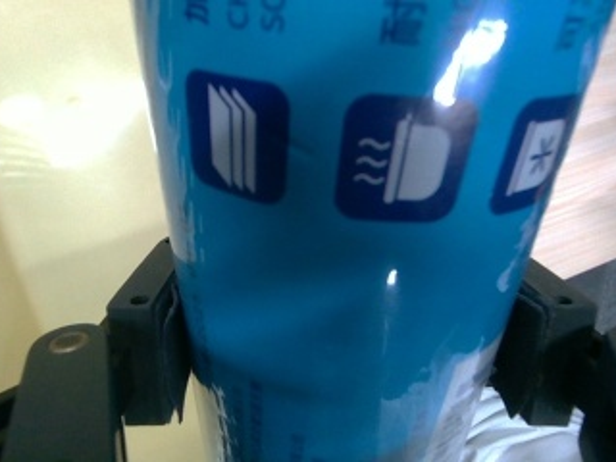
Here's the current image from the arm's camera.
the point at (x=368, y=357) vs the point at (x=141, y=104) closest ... the point at (x=368, y=357)
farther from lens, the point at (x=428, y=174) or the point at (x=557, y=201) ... the point at (x=557, y=201)
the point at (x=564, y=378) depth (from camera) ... 74 mm
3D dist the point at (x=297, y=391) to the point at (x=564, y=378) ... 47 mm
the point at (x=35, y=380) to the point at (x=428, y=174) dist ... 59 mm
